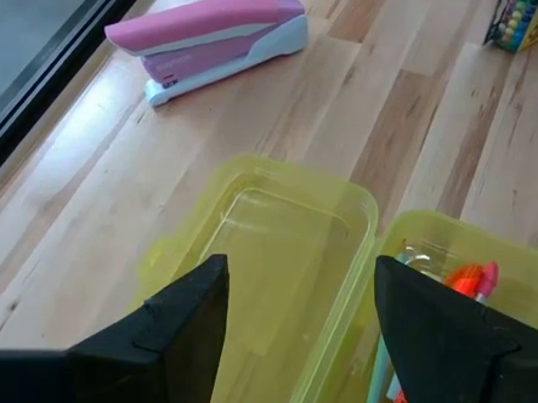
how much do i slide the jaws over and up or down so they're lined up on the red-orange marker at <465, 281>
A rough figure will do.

Jog 0.12m right and 0.08m down.

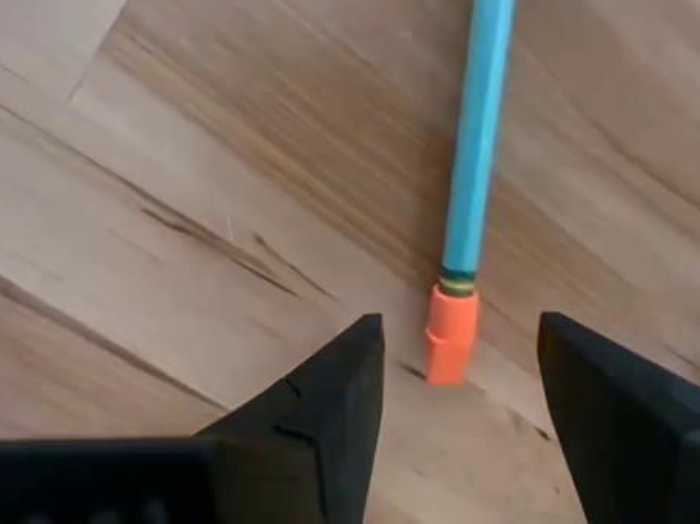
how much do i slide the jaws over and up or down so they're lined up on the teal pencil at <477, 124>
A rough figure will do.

Jog 0.00m right and 0.04m up.

